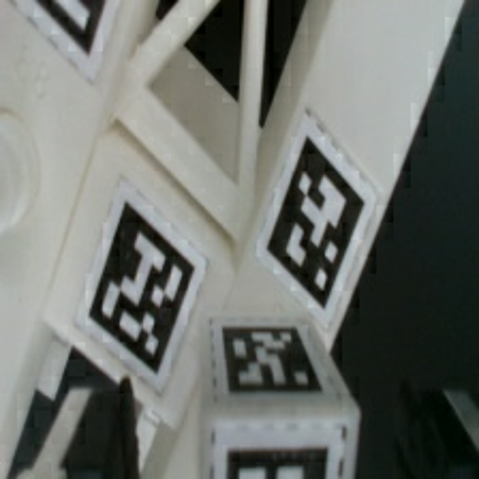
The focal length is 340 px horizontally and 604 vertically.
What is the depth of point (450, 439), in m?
0.071
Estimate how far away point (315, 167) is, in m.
0.096
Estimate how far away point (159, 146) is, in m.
0.096
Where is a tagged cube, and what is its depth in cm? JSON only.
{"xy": [276, 405], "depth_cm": 6.9}
